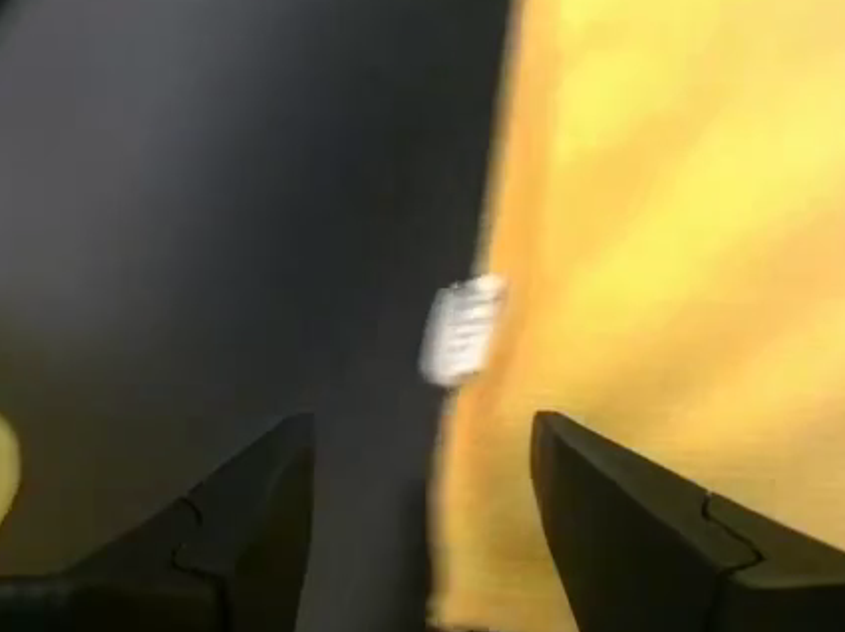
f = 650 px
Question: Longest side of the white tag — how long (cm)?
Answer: about 2.4 cm

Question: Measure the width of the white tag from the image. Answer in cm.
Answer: about 1.4 cm

